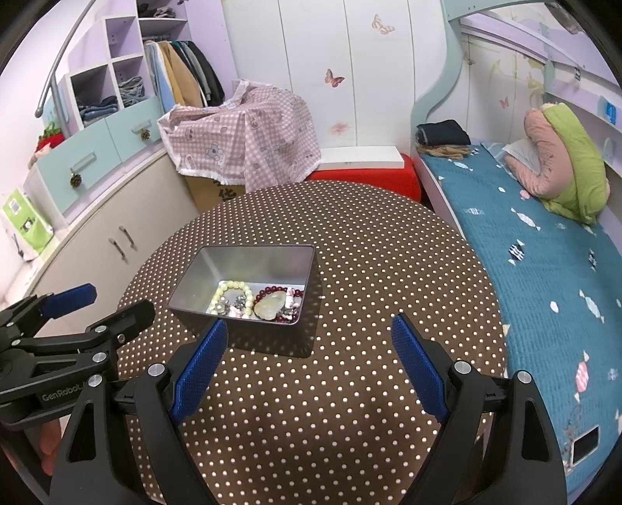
From where the picture was taken, the spot at <232, 206> is about 482 mm away.
Judging by eye, the spot at <216, 61> is 1109 mm from the camera.
Checking the spot at <397, 202> against the spot at <301, 316>, the farther from the camera turns out to be the spot at <397, 202>.
Relative to the camera, the spot at <344, 64> sits at a depth of 1132 mm.
From the lens, the spot at <251, 321> is about 193 mm away.
Judging by eye, the spot at <477, 327> is 211 mm from the camera.
